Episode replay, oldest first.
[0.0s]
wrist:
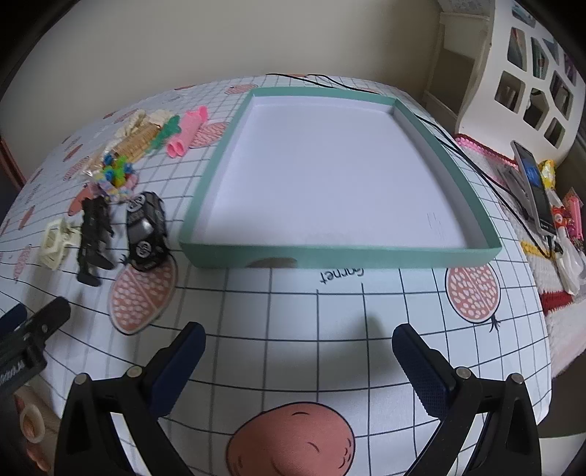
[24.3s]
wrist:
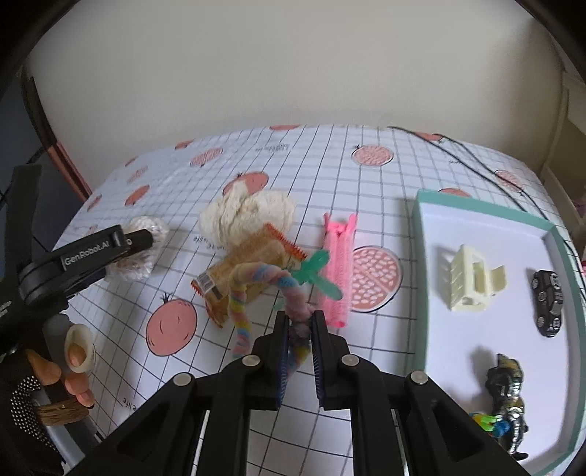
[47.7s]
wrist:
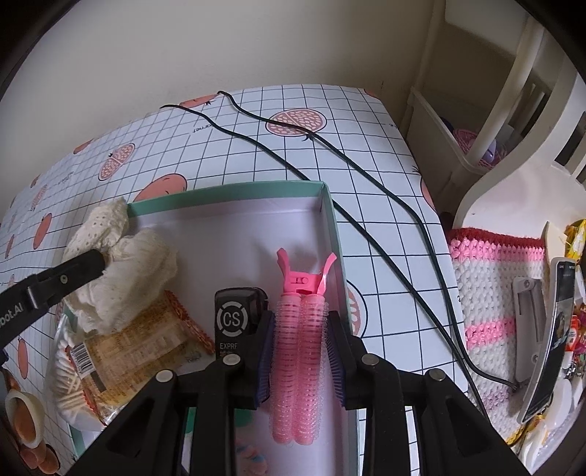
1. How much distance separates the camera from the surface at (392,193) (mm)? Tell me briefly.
That's 180 mm.
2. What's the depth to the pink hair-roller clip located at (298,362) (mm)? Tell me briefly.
Somewhere near 101 mm.
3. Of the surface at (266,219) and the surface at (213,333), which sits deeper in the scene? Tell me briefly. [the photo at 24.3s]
The surface at (266,219) is farther.
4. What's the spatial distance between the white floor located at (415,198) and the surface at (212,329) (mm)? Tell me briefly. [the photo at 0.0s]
About 195 mm.
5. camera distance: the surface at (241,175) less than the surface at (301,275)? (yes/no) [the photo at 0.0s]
no
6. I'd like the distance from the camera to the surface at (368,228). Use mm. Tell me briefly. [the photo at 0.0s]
Approximately 161 mm.
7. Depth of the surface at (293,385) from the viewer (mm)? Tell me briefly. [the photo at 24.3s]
Its depth is about 151 mm.
